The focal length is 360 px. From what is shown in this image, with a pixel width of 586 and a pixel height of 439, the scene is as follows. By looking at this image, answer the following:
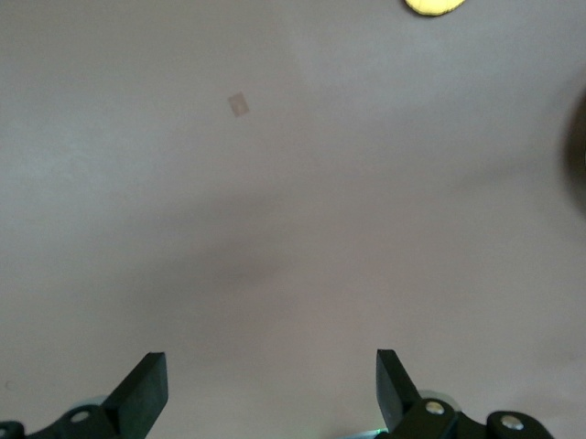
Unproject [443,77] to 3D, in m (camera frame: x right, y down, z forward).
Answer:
(0.210, -0.208, 0.501)

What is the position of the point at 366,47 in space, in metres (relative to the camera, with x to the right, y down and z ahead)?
(0.099, -0.247, 0.494)

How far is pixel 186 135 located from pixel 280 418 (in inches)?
21.29

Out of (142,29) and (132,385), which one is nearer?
(132,385)

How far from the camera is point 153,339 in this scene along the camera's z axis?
0.634 m

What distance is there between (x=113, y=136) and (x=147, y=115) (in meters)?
0.064

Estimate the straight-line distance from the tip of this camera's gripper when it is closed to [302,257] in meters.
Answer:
0.417

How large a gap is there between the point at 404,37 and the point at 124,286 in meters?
0.589

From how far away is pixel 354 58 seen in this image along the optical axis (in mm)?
498

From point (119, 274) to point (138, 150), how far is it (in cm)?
21.7

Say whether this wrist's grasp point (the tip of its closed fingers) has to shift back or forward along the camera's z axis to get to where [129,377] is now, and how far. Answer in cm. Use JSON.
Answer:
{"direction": "back", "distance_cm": 3.6}

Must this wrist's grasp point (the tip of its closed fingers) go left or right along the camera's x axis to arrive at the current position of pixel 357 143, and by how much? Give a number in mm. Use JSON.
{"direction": "right", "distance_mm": 102}

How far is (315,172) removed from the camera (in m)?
0.543

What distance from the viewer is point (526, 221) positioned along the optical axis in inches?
21.80

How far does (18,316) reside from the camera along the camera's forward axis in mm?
630

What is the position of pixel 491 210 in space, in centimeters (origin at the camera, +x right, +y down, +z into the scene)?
(30.5, -2.0, 55.1)

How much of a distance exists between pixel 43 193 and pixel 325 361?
55.2 centimetres

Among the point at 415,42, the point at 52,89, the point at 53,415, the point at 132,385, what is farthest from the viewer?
the point at 53,415

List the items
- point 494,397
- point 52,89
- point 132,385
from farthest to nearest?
point 494,397 → point 52,89 → point 132,385

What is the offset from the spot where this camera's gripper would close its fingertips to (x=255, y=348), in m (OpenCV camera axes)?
(-0.061, 0.162, 0.468)

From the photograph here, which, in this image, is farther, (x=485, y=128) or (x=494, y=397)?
(x=494, y=397)

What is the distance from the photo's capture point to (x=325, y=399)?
0.657 m

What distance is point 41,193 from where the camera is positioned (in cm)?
56.7

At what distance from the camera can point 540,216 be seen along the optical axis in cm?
55.1

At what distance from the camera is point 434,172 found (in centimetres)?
53.8

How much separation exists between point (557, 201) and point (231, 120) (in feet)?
1.688

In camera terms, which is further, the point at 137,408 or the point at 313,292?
the point at 313,292
